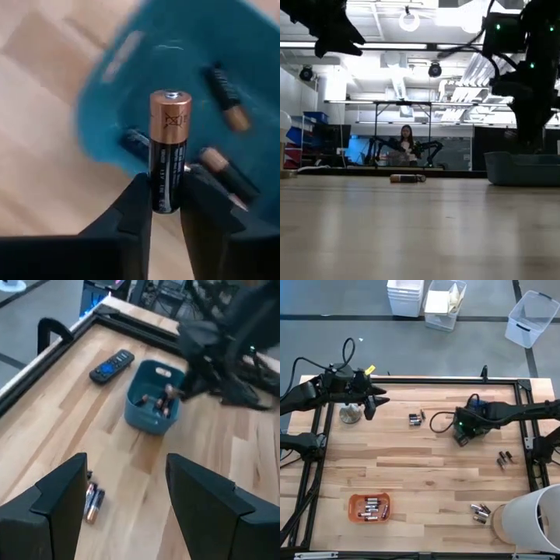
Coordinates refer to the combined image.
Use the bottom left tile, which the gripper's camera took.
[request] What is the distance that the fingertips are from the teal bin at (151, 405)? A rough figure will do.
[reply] Something like 430 mm.
